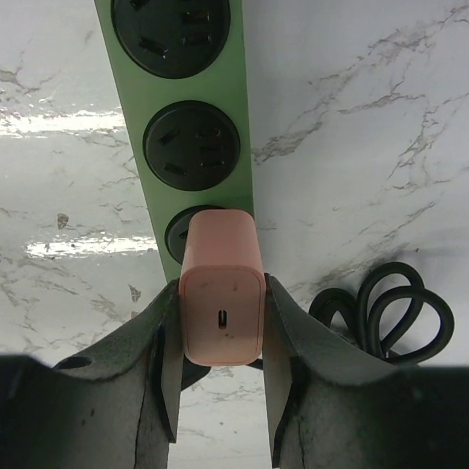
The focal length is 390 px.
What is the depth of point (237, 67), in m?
0.13
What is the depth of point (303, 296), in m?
0.25
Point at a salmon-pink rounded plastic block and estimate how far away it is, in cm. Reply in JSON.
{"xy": [222, 285], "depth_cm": 12.2}
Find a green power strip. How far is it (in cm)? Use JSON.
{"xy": [146, 93], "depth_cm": 13.5}
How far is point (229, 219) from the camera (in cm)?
14.5
